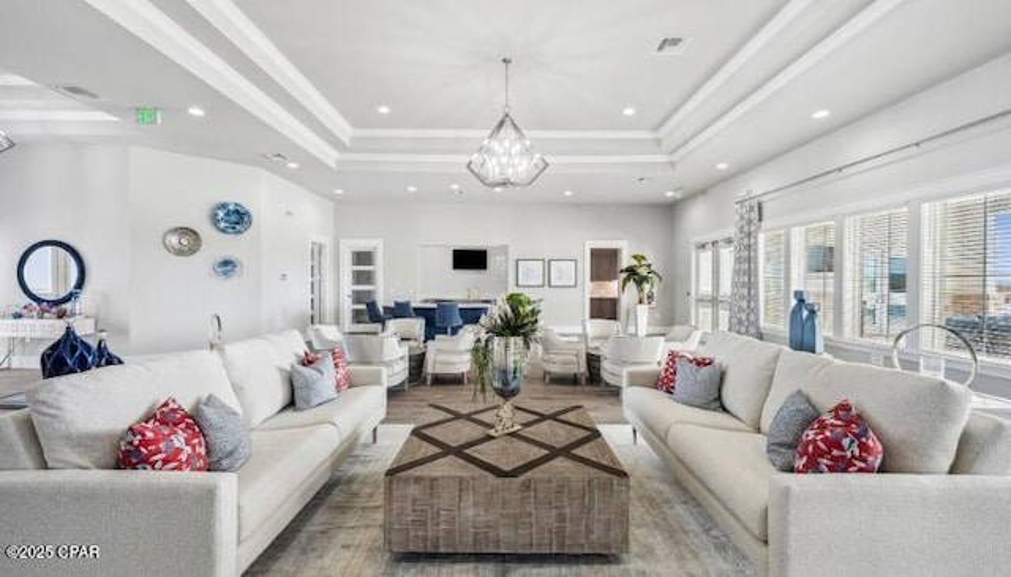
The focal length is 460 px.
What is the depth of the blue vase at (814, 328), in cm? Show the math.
Endpoints: (812, 302), (814, 353)
True size ~ 37.0 cm
Apparent size = sqrt((814 - 812)**2 + (353 - 302)**2) = 51 px
Distance = focal length * true size / apparent size = 460 * 37.0 / 51 = 333.7 cm
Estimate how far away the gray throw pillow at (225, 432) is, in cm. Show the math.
Endpoints: (211, 393), (233, 472)
True size ~ 39.4 cm
Apparent size = sqrt((233 - 211)**2 + (472 - 393)**2) = 82 px
Distance = focal length * true size / apparent size = 460 * 39.4 / 82 = 221.0 cm
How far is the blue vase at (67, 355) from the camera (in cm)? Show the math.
Endpoints: (41, 354), (95, 354)
True size ~ 27.1 cm
Apparent size = 95 - 41 = 54 px
Distance = focal length * true size / apparent size = 460 * 27.1 / 54 = 230.9 cm
